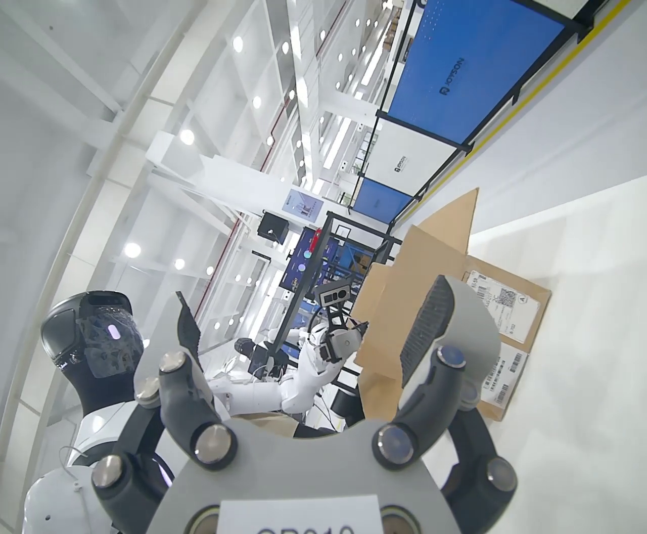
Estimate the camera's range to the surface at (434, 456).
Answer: 50.1 centimeters.
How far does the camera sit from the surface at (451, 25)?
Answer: 175.6 centimeters.
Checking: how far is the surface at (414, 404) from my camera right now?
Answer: 6.5 centimeters.
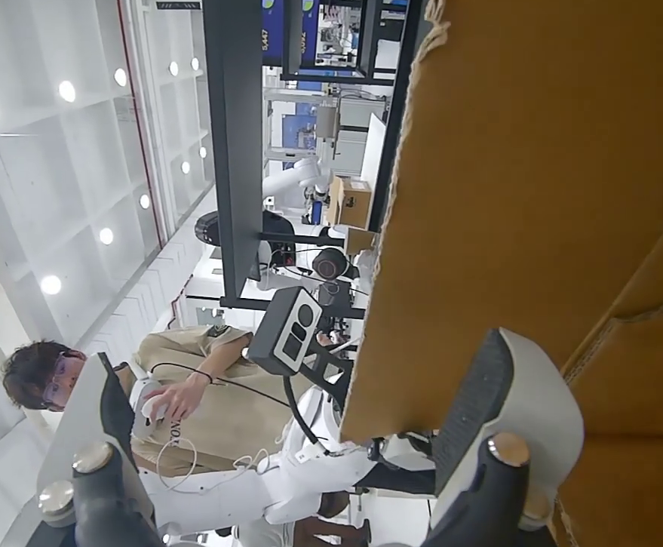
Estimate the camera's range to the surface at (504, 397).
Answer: 7.9 centimeters.
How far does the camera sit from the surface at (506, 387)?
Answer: 8.2 centimeters.
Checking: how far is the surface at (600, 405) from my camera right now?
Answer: 19.7 centimeters.
